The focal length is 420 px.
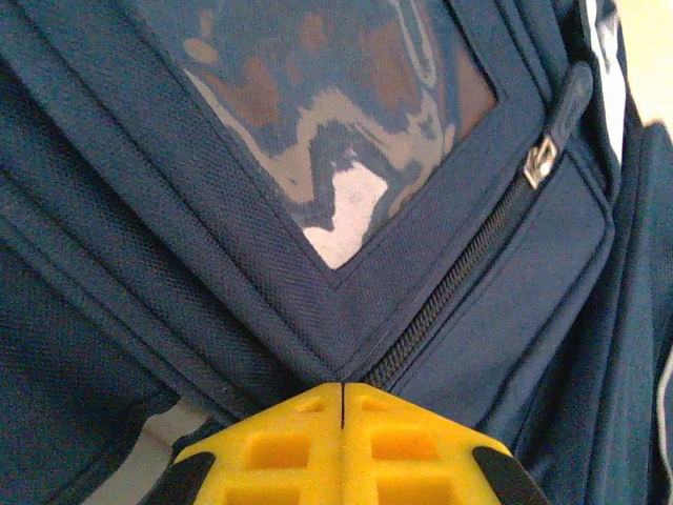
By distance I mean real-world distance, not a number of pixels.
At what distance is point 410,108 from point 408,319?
0.214 feet

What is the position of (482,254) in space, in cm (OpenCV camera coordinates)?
(4.9, 0.1, 13.9)

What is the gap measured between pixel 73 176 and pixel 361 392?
6.9 cm

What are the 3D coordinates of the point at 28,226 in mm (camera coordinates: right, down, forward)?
(-55, -4, 73)

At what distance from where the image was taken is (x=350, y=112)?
0.116m

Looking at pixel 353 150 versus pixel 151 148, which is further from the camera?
pixel 353 150

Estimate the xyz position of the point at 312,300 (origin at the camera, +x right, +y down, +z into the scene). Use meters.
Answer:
(-0.006, 0.011, 0.097)

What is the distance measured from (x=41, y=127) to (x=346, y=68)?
0.076m

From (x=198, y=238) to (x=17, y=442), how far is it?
2.05 inches

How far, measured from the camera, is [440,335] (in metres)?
0.121

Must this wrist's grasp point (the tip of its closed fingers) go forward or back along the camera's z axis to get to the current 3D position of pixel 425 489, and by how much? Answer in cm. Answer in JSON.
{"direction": "back", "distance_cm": 3.4}

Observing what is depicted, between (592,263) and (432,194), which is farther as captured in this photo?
(592,263)

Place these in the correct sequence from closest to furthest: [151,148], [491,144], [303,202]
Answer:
1. [151,148]
2. [303,202]
3. [491,144]

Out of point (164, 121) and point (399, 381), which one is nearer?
point (164, 121)

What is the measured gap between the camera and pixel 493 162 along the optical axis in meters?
0.149

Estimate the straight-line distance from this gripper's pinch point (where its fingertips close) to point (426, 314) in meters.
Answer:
0.041

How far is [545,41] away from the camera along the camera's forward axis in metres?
0.172

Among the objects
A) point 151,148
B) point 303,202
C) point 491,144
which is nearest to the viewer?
point 151,148

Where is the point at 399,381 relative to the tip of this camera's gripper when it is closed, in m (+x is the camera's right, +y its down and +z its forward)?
(0.015, 0.000, 0.017)

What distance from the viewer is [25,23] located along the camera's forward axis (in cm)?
6.8

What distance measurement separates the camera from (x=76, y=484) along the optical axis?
0.275 feet

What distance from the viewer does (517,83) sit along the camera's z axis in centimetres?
16.1

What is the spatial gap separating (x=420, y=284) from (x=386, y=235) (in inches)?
0.71

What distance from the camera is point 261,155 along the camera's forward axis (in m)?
0.099

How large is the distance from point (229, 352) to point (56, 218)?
1.66 inches

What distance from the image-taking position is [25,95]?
0.071 metres

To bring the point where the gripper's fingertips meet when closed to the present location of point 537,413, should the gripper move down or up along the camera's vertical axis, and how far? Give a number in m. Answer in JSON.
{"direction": "down", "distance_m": 0.031}
